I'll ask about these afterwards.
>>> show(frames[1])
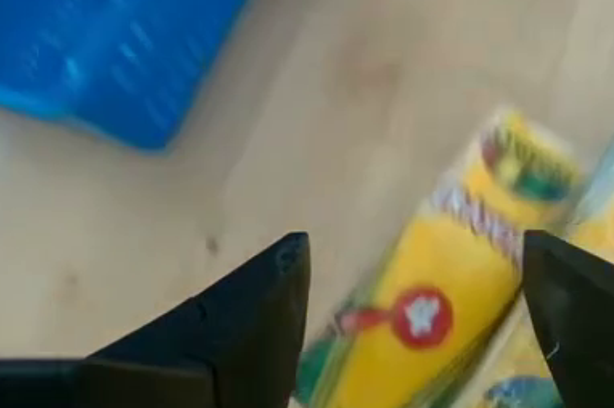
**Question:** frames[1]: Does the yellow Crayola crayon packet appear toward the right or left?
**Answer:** right

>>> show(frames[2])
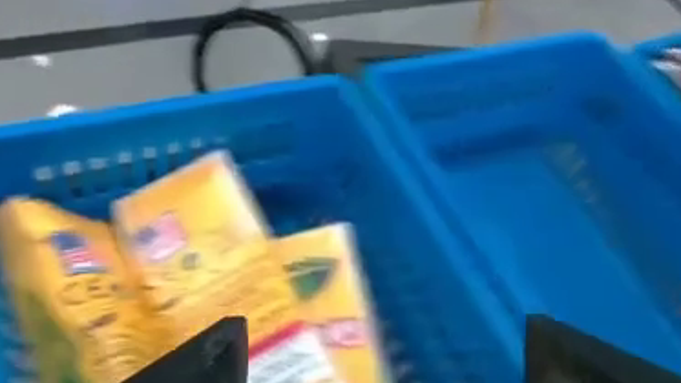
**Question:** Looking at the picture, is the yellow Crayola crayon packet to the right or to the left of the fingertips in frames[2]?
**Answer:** left

